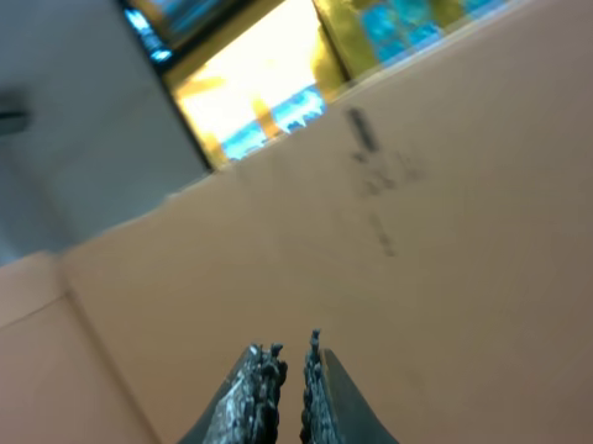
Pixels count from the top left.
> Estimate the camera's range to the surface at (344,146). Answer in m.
It's roughly 0.592 metres from the lens.
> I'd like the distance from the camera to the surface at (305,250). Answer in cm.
Roughly 68.4 centimetres from the viewpoint.
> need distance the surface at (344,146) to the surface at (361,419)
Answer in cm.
roughly 55.2 centimetres
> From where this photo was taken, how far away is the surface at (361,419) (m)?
Somewhere near 0.063 metres.
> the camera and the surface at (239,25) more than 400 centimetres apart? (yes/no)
No
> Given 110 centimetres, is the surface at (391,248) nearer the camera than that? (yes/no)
Yes
